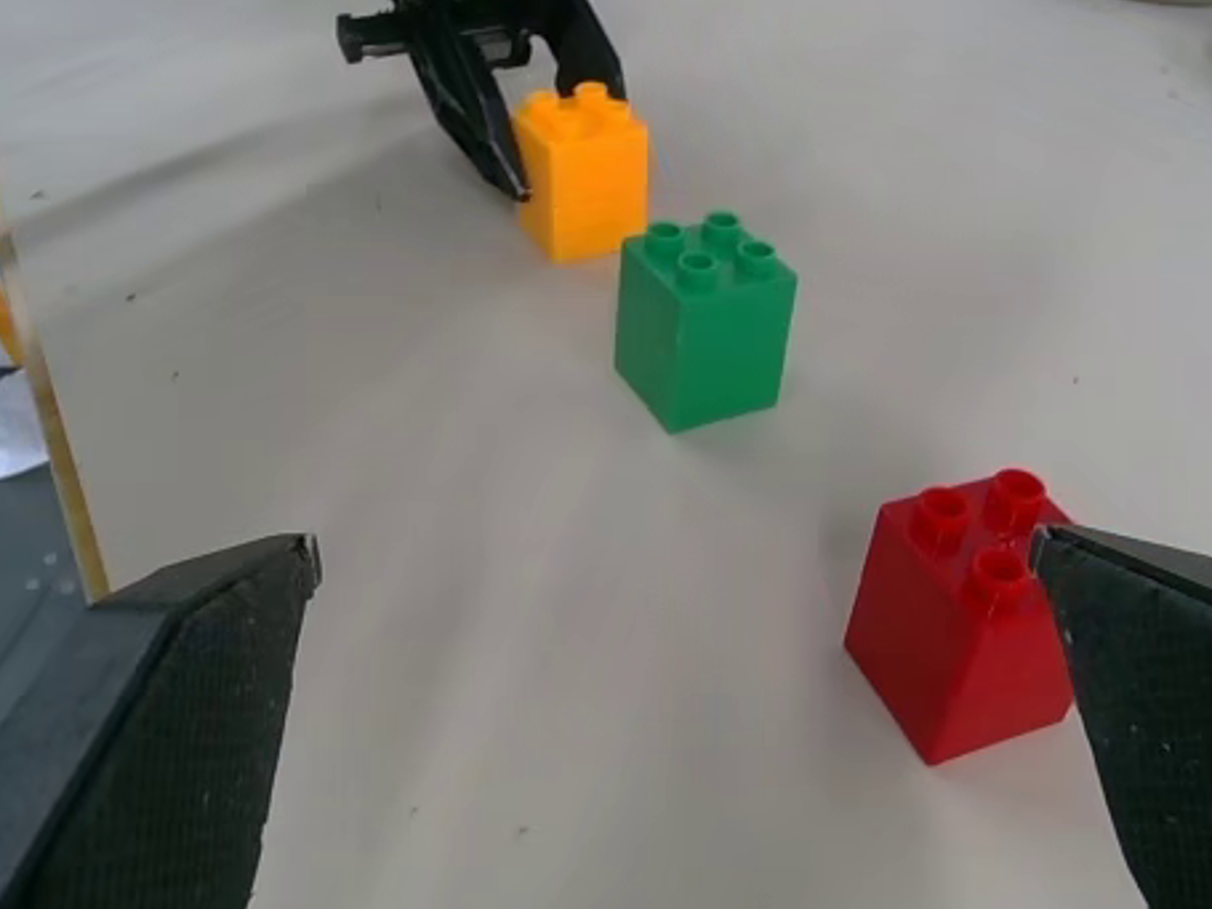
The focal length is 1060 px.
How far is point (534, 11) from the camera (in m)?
0.36
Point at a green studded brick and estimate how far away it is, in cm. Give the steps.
Position in the image: (704, 289)
Edges: (705, 219), (705, 422)
Size in the image = 422 - 219 = 203 px
True size ≈ 4.9 cm
Depth = focal length × true size / size in the image = 1060 × 4.9 / 203 = 25.6 cm
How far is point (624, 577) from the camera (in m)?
0.22
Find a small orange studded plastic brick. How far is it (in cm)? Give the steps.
Position in the image: (584, 142)
Edges: (579, 86), (589, 257)
Size in the image = √((589 - 579)² + (257 - 86)²) = 171 px
True size ≈ 4.9 cm
Depth = focal length × true size / size in the image = 1060 × 4.9 / 171 = 30.4 cm
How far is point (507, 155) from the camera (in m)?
0.32
